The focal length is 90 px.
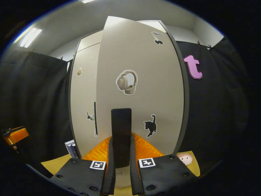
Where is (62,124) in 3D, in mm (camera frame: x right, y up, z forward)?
(-835, -370, 805)

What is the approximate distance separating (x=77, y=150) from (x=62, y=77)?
42.66 inches

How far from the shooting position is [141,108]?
197 millimetres

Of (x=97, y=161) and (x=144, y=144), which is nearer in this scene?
(x=97, y=161)

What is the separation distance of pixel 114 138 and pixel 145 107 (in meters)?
0.108

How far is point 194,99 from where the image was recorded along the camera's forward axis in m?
0.666

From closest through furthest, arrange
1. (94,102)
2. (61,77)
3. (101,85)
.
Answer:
(101,85) → (94,102) → (61,77)

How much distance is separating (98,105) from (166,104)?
6.79 inches

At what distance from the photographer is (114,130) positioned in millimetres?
129

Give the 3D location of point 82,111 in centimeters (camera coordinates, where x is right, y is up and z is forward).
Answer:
(-23.4, -7.4, 37.4)

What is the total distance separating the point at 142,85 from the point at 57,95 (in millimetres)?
1130

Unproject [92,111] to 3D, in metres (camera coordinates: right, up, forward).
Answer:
(-0.170, -0.067, 0.361)

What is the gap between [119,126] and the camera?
0.131 m

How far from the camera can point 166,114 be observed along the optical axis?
22.3 centimetres

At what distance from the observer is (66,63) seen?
3.223ft

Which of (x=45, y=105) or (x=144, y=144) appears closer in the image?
(x=144, y=144)

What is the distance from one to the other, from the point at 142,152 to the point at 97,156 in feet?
0.174

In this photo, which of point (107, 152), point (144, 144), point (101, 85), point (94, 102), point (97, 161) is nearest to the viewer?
point (97, 161)

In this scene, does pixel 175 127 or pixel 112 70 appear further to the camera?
pixel 175 127

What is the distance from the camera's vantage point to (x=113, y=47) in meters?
0.189

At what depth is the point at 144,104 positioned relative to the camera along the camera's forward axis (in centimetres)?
20.1

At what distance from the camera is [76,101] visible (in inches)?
15.12

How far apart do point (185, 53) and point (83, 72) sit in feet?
3.221
